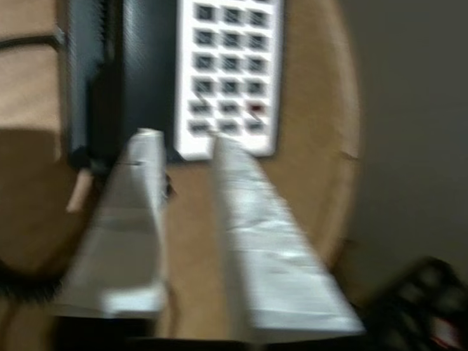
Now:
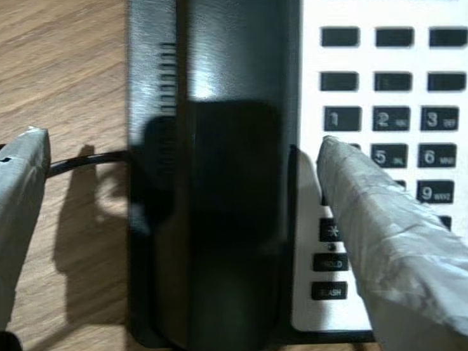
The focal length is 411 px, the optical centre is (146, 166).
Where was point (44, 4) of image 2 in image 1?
out of view
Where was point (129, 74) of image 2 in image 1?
out of view
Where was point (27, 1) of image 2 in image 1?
out of view
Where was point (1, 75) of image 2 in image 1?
out of view
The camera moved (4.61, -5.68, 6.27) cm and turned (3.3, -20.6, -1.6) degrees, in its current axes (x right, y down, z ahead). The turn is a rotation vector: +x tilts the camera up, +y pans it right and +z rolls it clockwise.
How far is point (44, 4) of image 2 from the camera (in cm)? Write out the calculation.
Match in image 1: out of view, so can't triangulate
Estimated depth ≈ 19.9 cm
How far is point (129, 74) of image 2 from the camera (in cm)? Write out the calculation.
Match in image 1: out of view, so can't triangulate
Estimated depth ≈ 15.1 cm
